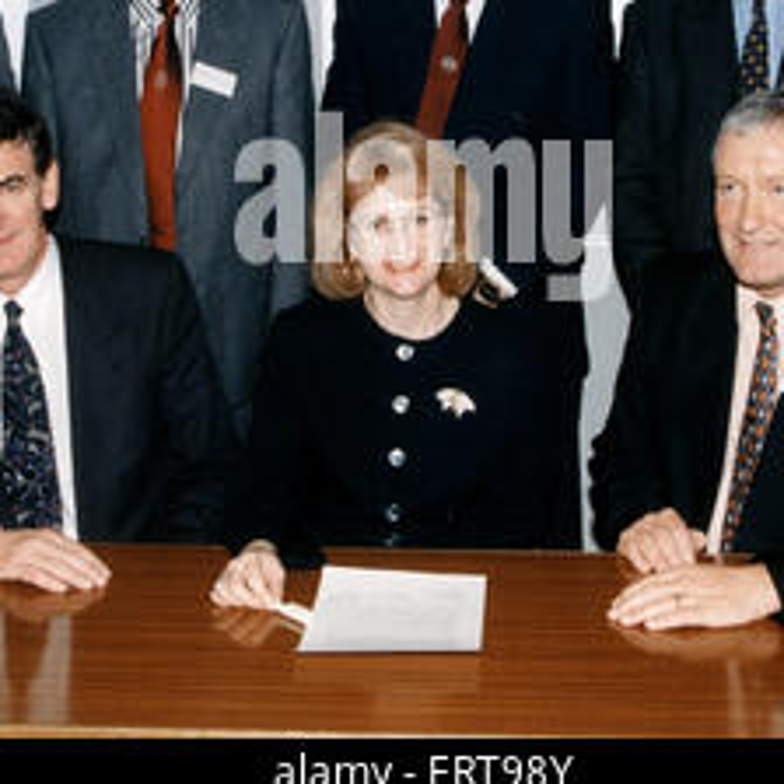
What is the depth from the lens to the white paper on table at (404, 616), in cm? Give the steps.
Opposite edges: (304, 618), (485, 622)
Physical span across the line of sight ≈ 25.4 cm
Apparent span = sqrt((485 - 304)^2 + (622 - 618)^2) = 181 px
Focal length ≈ 1430 px
Depth = focal length * physical span / apparent span = 1430 * 25.4 / 181 = 200.7 cm
